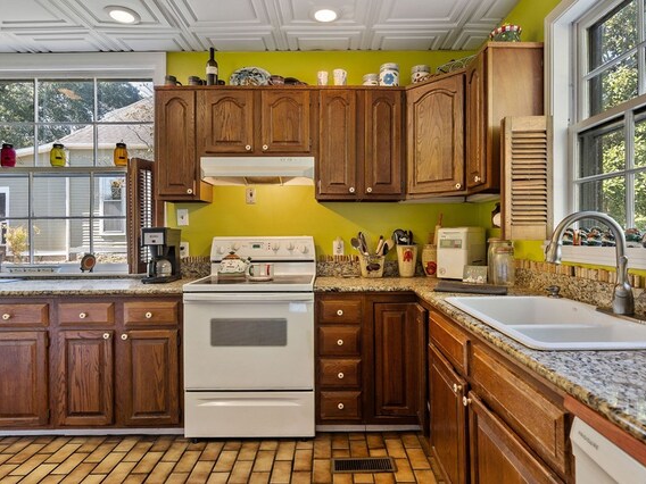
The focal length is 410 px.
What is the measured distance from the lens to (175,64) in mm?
3045

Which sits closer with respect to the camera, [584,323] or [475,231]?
[584,323]

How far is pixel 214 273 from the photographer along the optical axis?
2852 millimetres

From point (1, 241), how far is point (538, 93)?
3.75 m

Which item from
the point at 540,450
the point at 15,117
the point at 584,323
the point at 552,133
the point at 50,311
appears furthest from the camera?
the point at 15,117

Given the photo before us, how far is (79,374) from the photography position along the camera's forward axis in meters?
2.36

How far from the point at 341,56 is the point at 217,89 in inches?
37.8

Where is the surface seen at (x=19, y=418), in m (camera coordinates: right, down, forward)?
(-1.75, 1.02, 2.37)

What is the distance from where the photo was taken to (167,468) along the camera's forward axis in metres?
2.08

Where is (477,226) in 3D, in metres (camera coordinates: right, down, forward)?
(1.08, -0.11, 2.85)

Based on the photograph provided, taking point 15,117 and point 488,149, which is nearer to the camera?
point 488,149

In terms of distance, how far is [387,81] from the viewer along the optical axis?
8.94ft

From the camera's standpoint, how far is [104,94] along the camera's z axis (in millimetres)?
3123

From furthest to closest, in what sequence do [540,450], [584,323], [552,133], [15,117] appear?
[15,117], [552,133], [584,323], [540,450]

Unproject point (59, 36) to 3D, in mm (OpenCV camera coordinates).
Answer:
(-1802, -1405, 2797)

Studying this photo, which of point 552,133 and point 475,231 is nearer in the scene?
point 552,133

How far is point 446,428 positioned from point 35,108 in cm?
356

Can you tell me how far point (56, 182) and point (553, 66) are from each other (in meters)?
3.37

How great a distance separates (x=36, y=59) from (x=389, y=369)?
10.9ft

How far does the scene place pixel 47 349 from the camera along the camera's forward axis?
92.9 inches

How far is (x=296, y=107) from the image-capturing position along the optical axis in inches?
106

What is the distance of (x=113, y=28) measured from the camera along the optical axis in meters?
2.70

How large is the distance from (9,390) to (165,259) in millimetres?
1118
